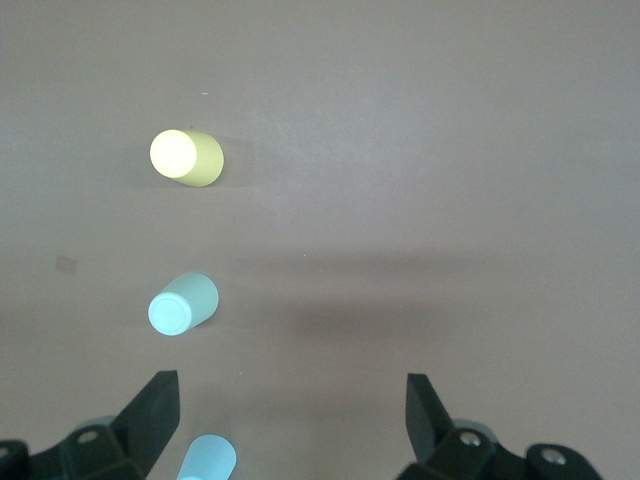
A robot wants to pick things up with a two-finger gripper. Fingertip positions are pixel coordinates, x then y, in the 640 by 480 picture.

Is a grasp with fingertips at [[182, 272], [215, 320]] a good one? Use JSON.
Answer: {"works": false, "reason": "slips"}

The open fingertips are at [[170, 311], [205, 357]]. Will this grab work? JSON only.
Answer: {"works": false, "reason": "finger_hits_object"}

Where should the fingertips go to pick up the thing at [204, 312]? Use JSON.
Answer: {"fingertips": [[162, 279], [201, 331]]}

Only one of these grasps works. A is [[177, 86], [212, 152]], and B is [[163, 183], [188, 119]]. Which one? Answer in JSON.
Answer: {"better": "B", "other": "slips"}

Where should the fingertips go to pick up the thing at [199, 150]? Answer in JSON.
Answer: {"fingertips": [[180, 188], [192, 124]]}

